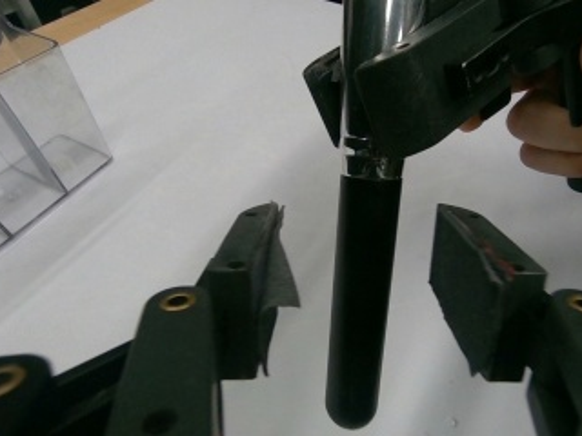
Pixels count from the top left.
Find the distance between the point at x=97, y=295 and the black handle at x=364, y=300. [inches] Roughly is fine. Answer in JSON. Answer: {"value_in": 7}
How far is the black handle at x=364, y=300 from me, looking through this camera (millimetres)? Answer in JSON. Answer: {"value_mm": 104}
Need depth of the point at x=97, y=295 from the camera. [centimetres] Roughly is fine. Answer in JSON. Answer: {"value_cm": 23}
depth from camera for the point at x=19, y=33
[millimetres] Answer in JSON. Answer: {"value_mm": 241}
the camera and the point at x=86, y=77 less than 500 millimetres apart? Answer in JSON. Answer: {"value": true}
